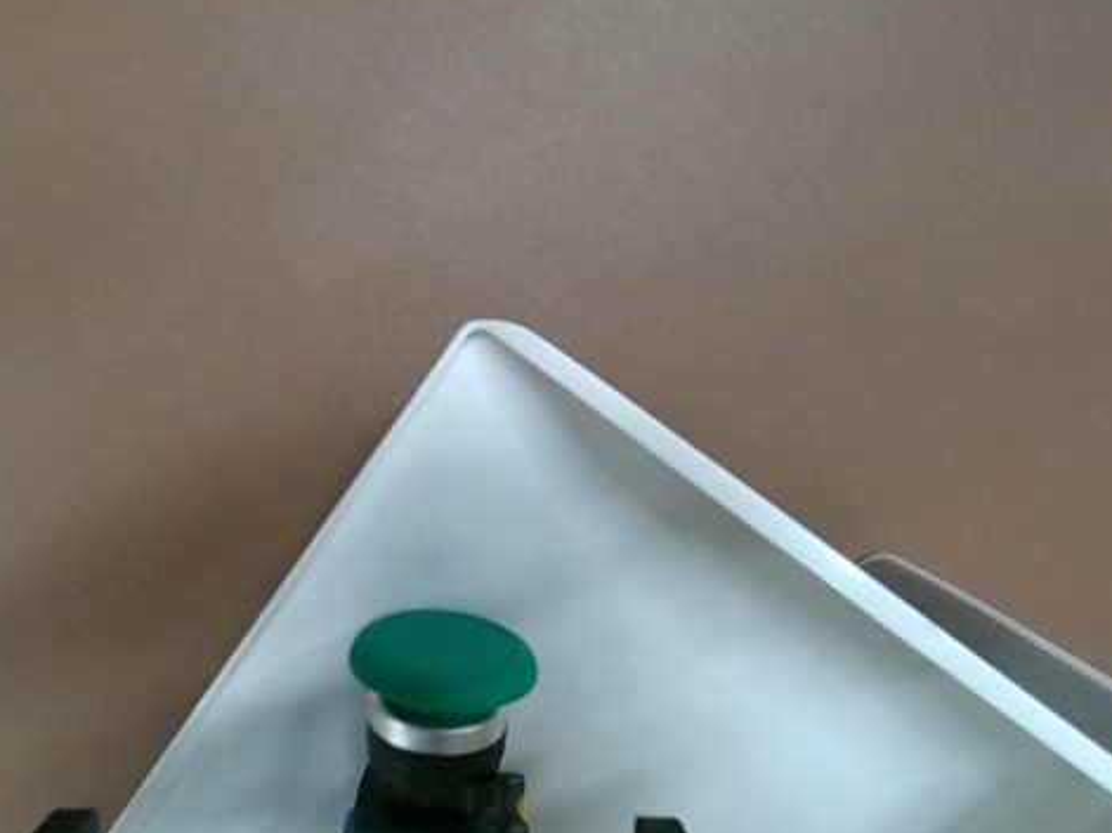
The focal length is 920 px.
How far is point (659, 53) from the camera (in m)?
0.25
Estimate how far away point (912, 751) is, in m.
0.20
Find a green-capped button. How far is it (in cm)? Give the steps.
Location: (447, 668)
Edge pixels: (349, 659), (535, 677)
Span in pixels = √((535 − 349)² + (677 − 659)²) = 187 px
Physical span ≈ 4.0 cm
Depth = focal length × physical span ÷ span in pixels = 920 × 4.0 ÷ 187 = 19.7 cm
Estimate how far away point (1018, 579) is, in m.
0.28
